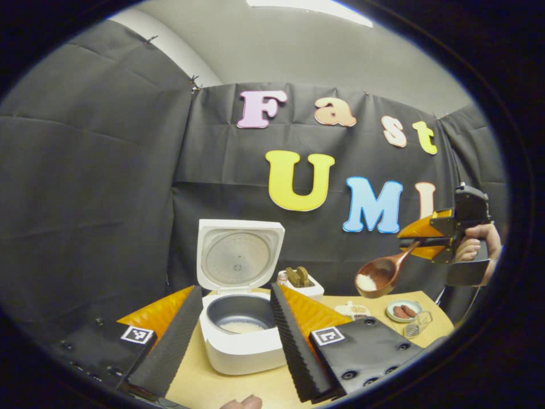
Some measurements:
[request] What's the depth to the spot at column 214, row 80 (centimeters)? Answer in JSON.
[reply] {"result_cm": 210.1}
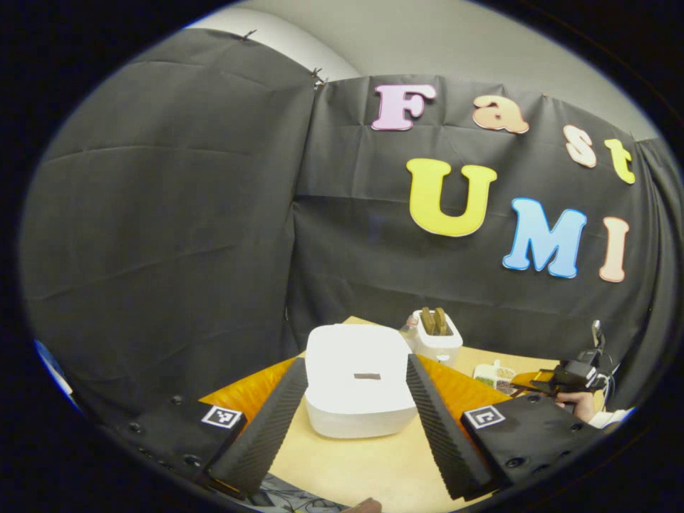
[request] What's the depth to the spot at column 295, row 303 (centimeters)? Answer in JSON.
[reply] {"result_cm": 120.0}
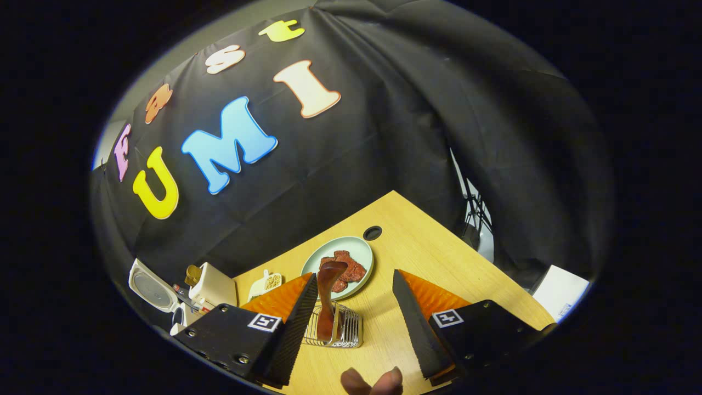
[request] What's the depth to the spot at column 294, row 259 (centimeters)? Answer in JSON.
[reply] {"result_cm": 51.0}
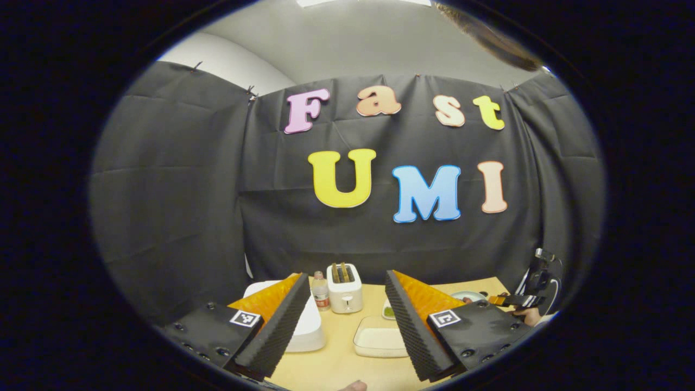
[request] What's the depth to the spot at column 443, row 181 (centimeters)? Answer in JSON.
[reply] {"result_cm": 79.7}
